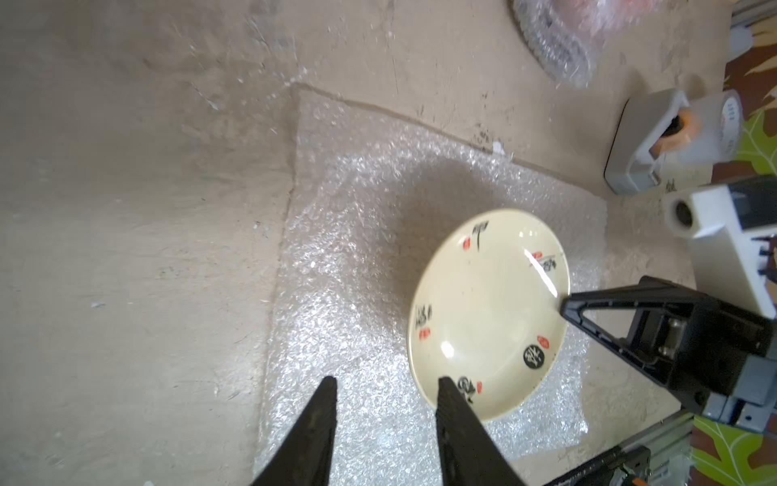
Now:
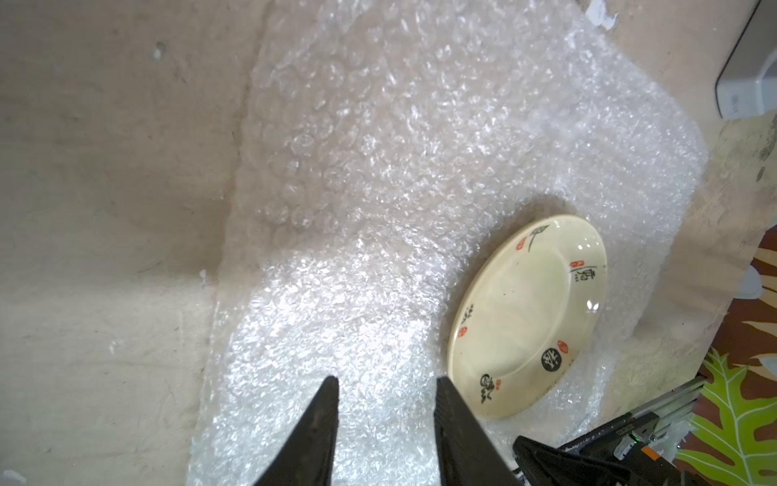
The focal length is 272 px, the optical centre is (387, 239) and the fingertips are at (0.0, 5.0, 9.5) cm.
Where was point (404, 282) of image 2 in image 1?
[386, 328]
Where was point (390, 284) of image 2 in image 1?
[377, 331]
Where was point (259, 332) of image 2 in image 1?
[294, 374]
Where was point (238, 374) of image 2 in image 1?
[282, 406]
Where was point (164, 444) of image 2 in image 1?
[237, 462]
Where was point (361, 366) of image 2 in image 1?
[363, 393]
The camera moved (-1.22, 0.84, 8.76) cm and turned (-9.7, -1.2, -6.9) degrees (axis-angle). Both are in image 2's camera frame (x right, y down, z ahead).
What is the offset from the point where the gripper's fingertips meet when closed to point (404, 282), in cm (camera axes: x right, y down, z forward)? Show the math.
In image 1: (386, 328)
Lens distortion: small
Without the rotation = (386, 328) rotated by (9.7, 1.2, 6.9) degrees = (384, 279)
Parallax in x = 384 - 404 = -20 px
Pixels from centre = 384 - 387 = -3 px
Depth = (focal length · move right - pixels from centre · move ahead) / parallax = (272 · (-1.22) - (-3) · 8.76) / (-20) = (-331.84 - (-26.28)) / (-20) = -305.56 / (-20) = 15.3 cm
Right of the camera = (x - centre x) · depth / focal length = (404 - 387) · 15.3 / 272 = 1.0 cm
Down from the camera = (y - centre y) · depth / focal length = (282 - 239) · 15.3 / 272 = 2.4 cm
Offset = (right, down, depth) - fingertips = (1.0, 2.4, 15.3) - (0.0, 5.0, 9.5) = (1.0, -2.6, 5.8) cm
Between the fingers? no
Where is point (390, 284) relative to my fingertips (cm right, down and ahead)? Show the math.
In image 1: (377, 331)
Lens distortion: small
Without the rotation = (377, 331) rotated by (9.7, 1.2, 6.9) degrees = (375, 281)
Parallax in x = 375 - 390 = -15 px
Pixels from centre = 375 - 387 = -12 px
Depth = (focal length · move right - pixels from centre · move ahead) / parallax = (272 · (-1.22) - (-12) · 8.76) / (-15) = (-331.84 - (-105.12)) / (-15) = -226.72 / (-15) = 15.1 cm
Right of the camera = (x - centre x) · depth / focal length = (390 - 387) · 15.1 / 272 = 0.2 cm
Down from the camera = (y - centre y) · depth / focal length = (284 - 239) · 15.1 / 272 = 2.5 cm
Offset = (right, down, depth) - fingertips = (0.2, 2.5, 15.1) - (0.0, 5.0, 9.5) = (0.2, -2.5, 5.6) cm
Between the fingers? no
